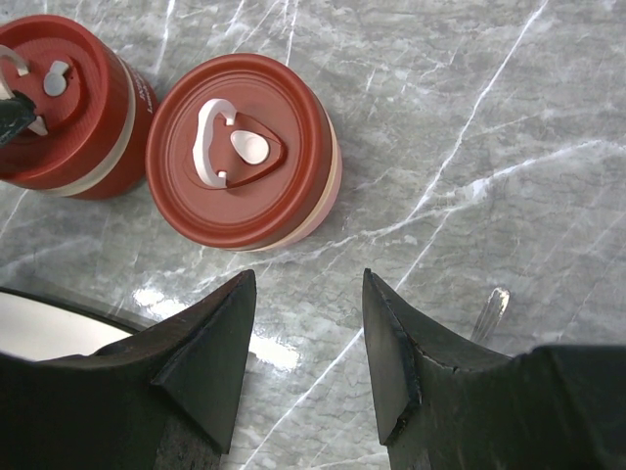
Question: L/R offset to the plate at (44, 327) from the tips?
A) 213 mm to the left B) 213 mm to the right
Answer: A

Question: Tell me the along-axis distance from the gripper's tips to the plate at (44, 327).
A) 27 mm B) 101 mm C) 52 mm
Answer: C

